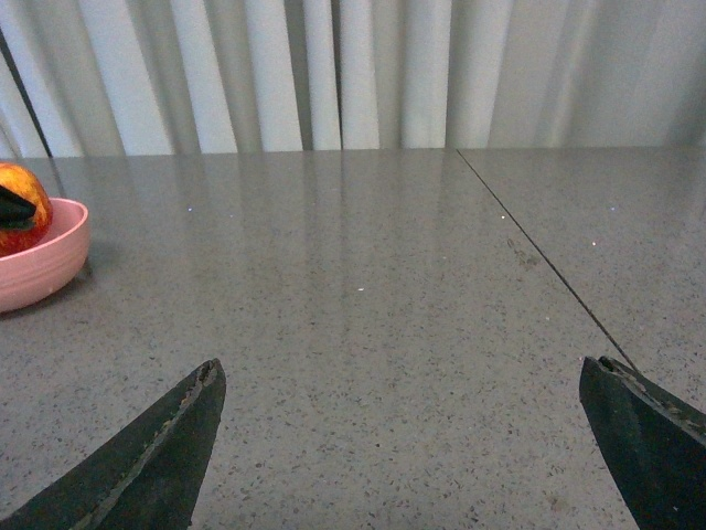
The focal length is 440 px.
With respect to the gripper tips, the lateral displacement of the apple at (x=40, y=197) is 266 mm to the left.
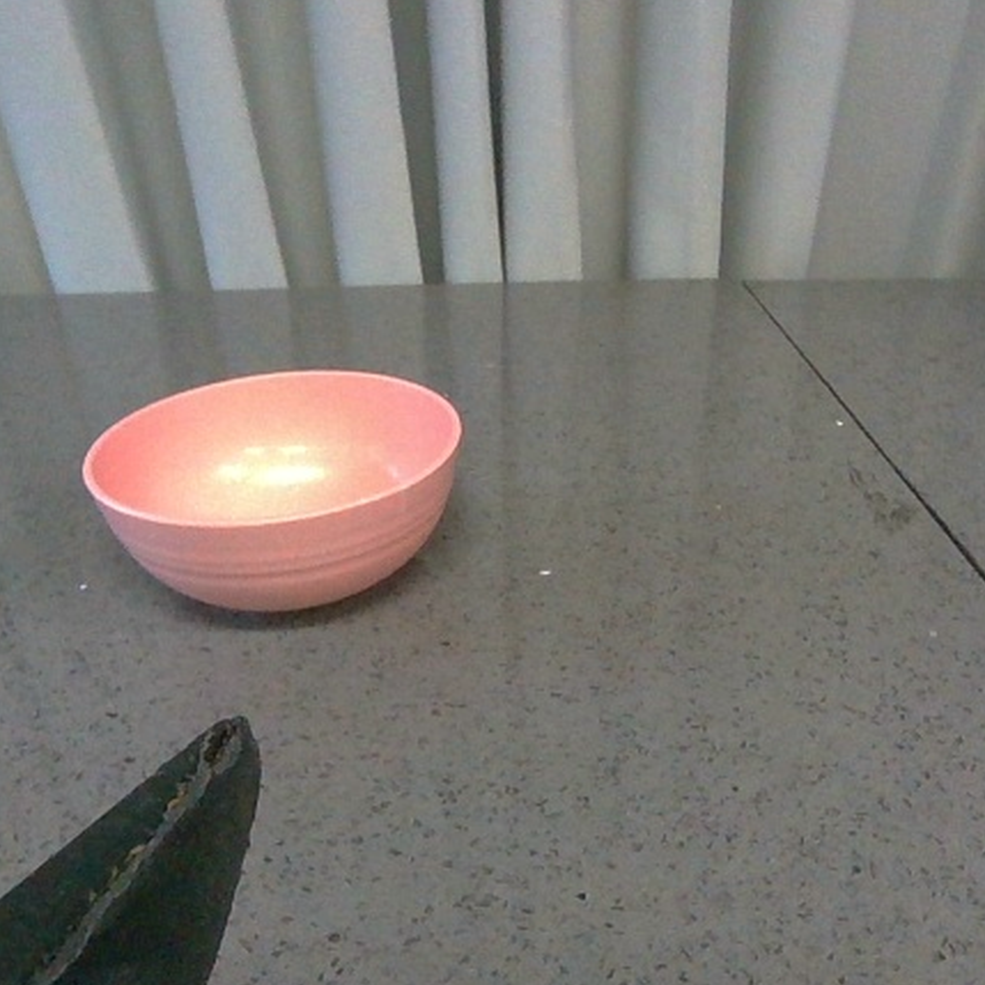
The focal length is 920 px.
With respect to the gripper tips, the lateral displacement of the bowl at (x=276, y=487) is 118 mm to the left.
